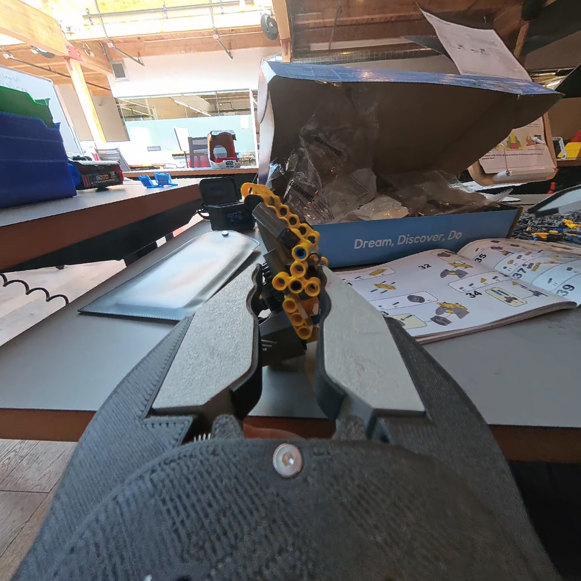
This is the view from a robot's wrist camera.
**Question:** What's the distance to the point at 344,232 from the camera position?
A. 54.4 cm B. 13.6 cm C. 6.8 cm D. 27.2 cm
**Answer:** D.

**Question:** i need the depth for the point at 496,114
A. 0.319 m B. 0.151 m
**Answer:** A.

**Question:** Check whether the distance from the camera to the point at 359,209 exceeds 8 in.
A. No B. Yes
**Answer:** B.

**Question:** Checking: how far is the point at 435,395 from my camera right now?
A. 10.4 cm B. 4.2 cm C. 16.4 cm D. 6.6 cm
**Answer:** D.

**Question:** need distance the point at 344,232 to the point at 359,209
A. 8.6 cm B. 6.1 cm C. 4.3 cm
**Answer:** B.

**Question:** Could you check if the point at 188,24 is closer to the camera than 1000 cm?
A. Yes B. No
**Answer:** A.

